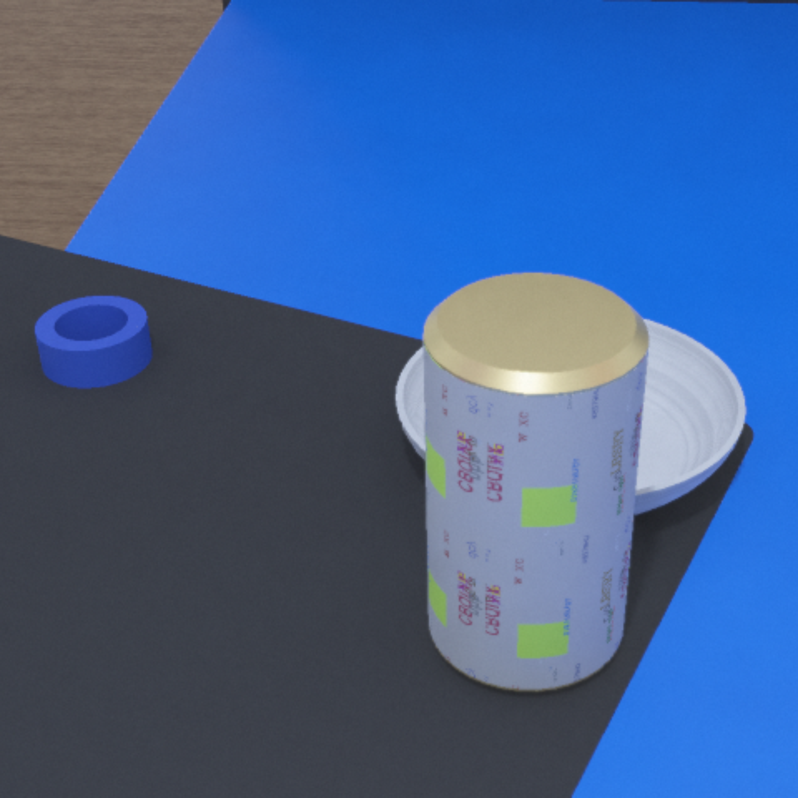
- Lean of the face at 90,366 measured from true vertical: 0°
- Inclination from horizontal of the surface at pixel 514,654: 90°
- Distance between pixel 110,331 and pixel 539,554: 295 mm
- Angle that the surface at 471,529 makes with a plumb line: 0°
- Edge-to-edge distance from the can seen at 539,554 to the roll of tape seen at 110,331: 198 mm
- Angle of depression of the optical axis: 34°
